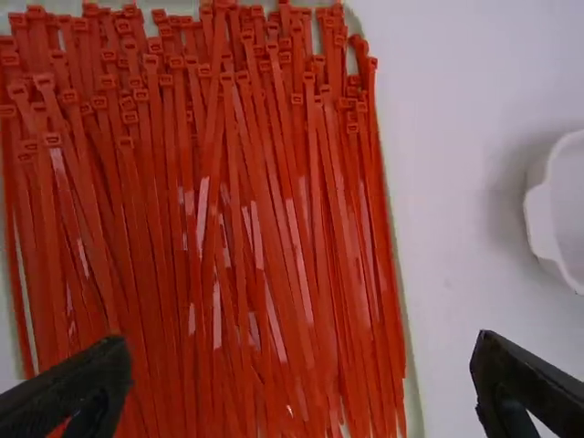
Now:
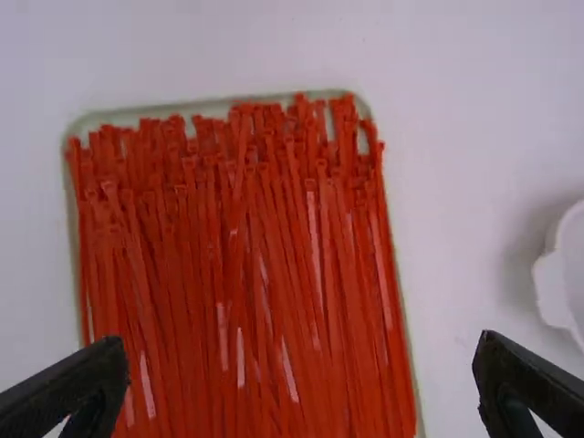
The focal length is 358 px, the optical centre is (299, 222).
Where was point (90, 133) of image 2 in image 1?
[12, 17]
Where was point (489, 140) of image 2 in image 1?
[478, 73]
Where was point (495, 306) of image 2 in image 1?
[482, 243]
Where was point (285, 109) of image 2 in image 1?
[266, 14]
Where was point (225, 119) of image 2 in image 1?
[195, 17]
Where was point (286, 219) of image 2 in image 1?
[268, 139]
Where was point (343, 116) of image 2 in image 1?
[332, 28]
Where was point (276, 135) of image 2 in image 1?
[256, 42]
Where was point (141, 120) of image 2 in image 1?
[85, 7]
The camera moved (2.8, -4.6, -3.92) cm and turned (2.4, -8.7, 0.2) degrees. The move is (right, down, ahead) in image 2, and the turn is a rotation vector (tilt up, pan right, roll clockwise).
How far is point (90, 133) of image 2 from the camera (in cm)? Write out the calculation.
Same point in image 1: (12, 17)
Lens distortion: small
Corrected for the turn = (12, 17) rotated by (-2.4, 8.7, -0.2) degrees = (96, 56)
Shift in y = 56 - 133 = -77 px
Pixels from centre = 56 - 222 = -166 px
Depth = (focal length * move down - pixels from centre * move ahead) / shift = (358 * (-4.6) - (-166) * (-3.92)) / (-77) = (-1646.8 - 650.72) / (-77) = -2297.52 / (-77) = 29.8 cm
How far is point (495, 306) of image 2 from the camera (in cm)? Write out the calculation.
Same point in image 1: (482, 243)
Lens distortion: small
Corrected for the turn = (482, 243) rotated by (-2.4, 8.7, -0.2) degrees = (558, 260)
Shift in x = 558 - 495 = 63 px
Pixels from centre = 558 - 299 = 259 px
Depth = (focal length * move right - pixels from centre * move ahead) / shift = (358 * 2.8 - 259 * (-3.92)) / 63 = (1002.4 - (-1015.28)) / 63 = 2017.68 / 63 = 32.0 cm
